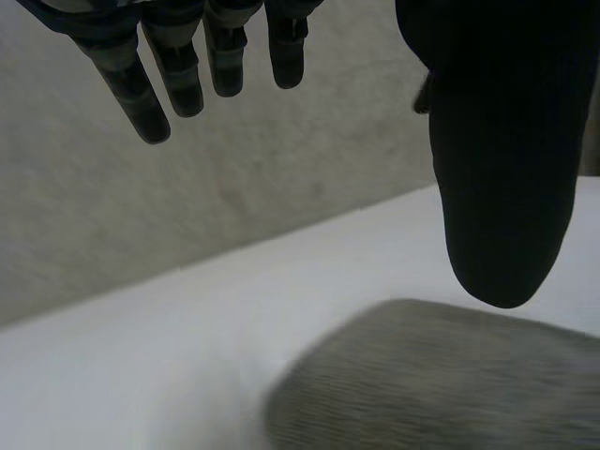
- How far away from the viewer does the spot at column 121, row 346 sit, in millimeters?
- 453 millimeters
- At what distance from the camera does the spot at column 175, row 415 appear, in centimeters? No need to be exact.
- 31 centimeters
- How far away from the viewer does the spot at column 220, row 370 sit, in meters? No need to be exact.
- 0.36 meters
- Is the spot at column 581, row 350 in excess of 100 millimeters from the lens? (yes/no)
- Yes
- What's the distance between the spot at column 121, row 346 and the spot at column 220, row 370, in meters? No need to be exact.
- 0.17 meters
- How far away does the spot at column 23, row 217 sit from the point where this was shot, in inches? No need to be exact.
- 23 inches
